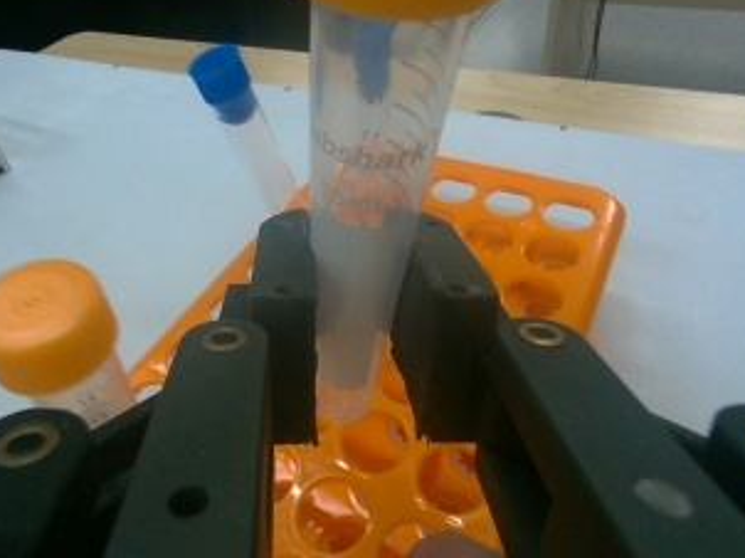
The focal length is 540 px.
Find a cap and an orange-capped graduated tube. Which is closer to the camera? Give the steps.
Cap: at (220, 75), depth: about 15.4 cm
Orange-capped graduated tube: at (43, 324), depth: about 8.2 cm
Comparison: 8.2 < 15.4
Closer to the camera: orange-capped graduated tube
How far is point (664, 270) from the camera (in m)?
0.23
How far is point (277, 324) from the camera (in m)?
0.08
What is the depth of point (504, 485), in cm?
7.3
